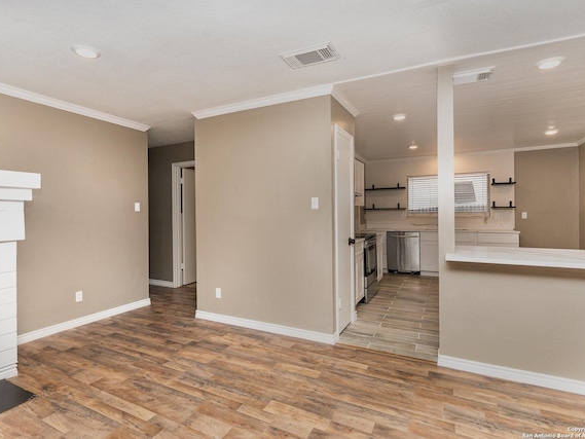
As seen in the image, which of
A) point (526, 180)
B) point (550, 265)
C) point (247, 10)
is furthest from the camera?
point (526, 180)

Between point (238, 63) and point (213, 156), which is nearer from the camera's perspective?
point (238, 63)

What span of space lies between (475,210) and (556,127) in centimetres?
212

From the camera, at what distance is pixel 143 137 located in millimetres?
4405

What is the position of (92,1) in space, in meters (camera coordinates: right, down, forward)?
(-1.13, -1.23, 1.79)

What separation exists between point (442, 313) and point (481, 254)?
570 mm

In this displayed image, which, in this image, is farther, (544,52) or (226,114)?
(226,114)

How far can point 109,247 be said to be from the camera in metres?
3.94

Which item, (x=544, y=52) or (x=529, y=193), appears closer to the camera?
(x=544, y=52)

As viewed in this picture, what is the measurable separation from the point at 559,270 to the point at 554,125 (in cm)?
327

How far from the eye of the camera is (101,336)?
3282 millimetres

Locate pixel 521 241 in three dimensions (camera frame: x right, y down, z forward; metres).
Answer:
(4.28, 0.40, 6.21)

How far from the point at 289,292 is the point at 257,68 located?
2138 mm

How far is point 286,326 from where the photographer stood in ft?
11.0

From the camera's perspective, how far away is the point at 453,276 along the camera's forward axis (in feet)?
8.84

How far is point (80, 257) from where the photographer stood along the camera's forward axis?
11.9 feet

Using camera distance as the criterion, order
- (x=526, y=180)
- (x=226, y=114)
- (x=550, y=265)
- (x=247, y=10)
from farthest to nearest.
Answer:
(x=526, y=180)
(x=226, y=114)
(x=550, y=265)
(x=247, y=10)

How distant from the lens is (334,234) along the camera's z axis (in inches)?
125

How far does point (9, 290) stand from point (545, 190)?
7.70 metres

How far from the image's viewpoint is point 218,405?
212 cm

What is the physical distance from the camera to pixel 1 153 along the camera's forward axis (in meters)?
2.94

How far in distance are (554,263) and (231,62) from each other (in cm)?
279

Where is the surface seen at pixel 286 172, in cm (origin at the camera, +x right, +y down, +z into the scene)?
(-7, -49, 334)
